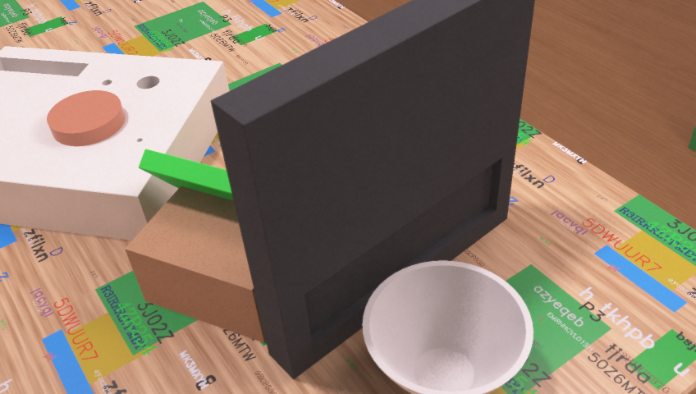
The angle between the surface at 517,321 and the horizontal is 68°.
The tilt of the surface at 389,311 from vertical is 26°.
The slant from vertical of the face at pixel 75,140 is 0°.
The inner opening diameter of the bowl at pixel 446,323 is 8cm.
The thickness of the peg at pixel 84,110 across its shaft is 5cm.
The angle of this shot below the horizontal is 43°.
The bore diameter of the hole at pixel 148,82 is 2cm.
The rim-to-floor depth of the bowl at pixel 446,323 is 5cm.
